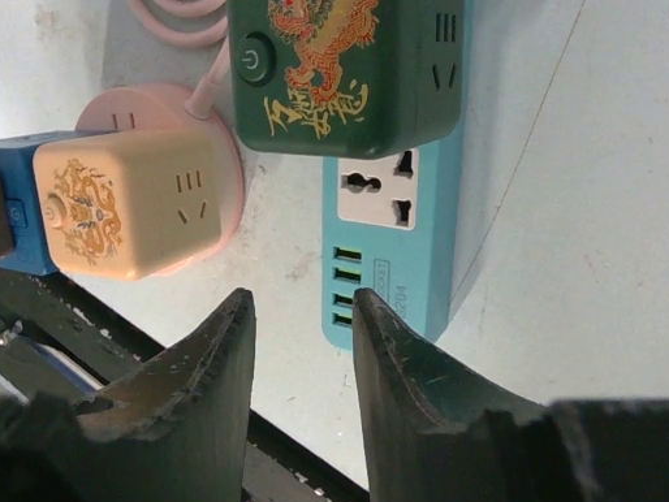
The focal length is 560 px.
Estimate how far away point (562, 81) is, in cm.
20.5
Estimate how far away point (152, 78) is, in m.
0.305
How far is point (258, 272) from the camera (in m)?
0.305
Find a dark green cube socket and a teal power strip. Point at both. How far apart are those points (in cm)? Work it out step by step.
Dark green cube socket: pixel (342, 11), depth ≈ 14.6 cm
Teal power strip: pixel (389, 258), depth ≈ 22.8 cm
Offset across the image ≈ 7.3 cm
Depth offset = 22.8 - 14.6 = 8.2 cm
Total distance = √(offset across the image² + depth offset²) = √(7.3² + 8.2²) = 11.0 cm
